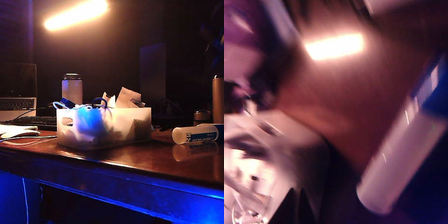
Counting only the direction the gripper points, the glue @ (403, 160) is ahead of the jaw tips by 7.3 centimetres.
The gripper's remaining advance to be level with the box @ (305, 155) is 13.4 centimetres.
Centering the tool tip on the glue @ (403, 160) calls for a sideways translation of 7.8 centimetres to the right.
